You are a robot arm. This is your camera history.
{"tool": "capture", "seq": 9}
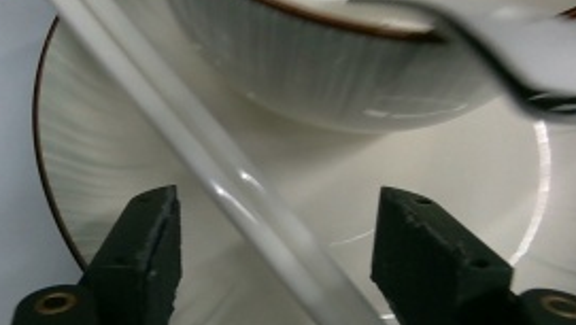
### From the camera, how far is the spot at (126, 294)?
2.6in

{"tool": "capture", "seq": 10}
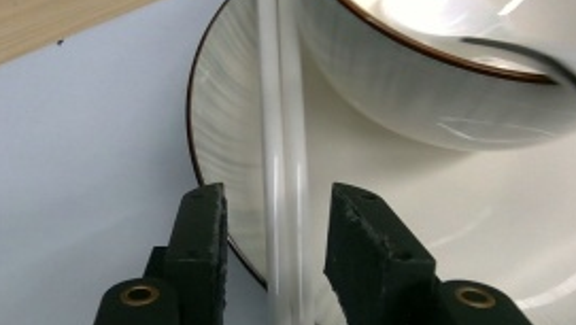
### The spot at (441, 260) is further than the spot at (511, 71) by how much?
1.9in

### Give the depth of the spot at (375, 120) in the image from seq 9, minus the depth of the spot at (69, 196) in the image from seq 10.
-2.2in

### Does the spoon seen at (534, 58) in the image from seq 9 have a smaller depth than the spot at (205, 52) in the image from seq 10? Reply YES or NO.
YES

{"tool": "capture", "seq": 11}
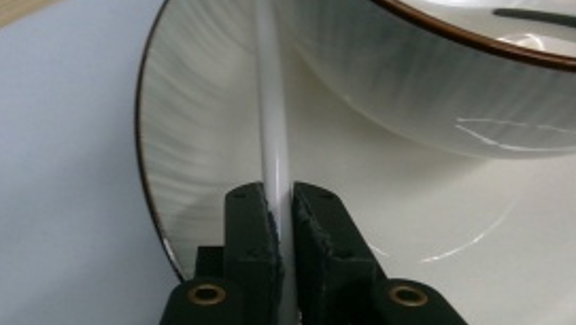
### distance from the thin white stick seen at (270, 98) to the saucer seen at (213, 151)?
1.1in

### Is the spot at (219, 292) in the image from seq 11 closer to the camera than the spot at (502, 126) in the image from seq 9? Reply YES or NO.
YES

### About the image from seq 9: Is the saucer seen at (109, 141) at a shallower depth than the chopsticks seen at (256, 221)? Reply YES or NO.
NO

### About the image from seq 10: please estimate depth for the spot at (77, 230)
6.4in

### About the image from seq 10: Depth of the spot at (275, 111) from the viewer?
5.7in

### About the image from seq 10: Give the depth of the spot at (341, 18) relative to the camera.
4.7in

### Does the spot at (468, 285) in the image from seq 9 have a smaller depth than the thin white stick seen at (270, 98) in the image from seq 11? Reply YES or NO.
YES

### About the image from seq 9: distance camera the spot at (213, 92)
6.0in

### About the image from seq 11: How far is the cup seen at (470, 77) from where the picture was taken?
3.2in

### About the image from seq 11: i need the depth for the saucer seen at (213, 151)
5.2in

